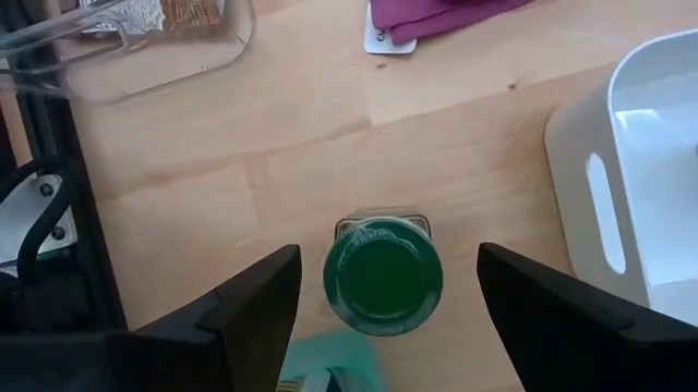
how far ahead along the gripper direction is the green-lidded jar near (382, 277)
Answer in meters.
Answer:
0.02 m
